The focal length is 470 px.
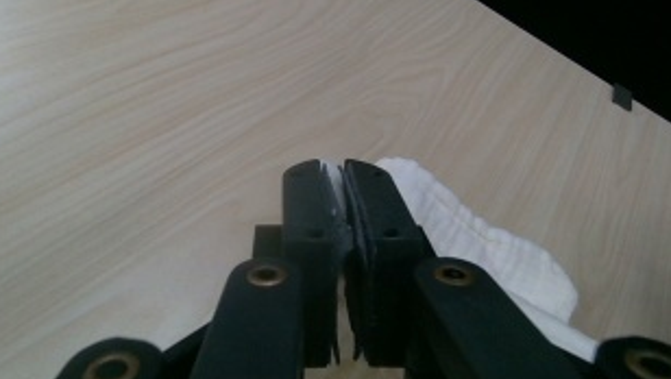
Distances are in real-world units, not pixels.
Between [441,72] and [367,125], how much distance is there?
123 mm

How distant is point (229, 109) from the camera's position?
0.289m

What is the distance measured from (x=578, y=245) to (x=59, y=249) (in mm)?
314

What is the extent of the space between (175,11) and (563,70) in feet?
1.314

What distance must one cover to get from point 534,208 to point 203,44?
0.257 metres

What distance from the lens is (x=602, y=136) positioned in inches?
17.77

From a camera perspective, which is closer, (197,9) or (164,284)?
(164,284)

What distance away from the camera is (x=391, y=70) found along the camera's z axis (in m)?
0.390

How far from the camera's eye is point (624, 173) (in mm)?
422

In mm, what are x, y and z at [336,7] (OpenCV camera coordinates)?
(0, -165, 425)

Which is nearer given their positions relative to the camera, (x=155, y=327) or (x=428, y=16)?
(x=155, y=327)

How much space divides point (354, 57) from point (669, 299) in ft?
0.900

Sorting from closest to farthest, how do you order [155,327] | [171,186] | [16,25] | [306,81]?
1. [155,327]
2. [171,186]
3. [16,25]
4. [306,81]

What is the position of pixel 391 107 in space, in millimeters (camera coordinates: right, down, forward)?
(40, -61, 355)

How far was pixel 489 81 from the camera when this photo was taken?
1.439 ft

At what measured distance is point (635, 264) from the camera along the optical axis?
34.6cm

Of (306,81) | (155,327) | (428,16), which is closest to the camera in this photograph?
(155,327)

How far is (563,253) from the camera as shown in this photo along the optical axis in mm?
323

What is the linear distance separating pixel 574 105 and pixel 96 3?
1.400ft

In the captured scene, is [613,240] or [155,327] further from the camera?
[613,240]

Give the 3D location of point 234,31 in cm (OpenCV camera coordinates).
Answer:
(-7.6, -11.8, 34.2)

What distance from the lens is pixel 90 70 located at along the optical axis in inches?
10.41

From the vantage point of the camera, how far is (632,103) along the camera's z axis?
20.63 inches
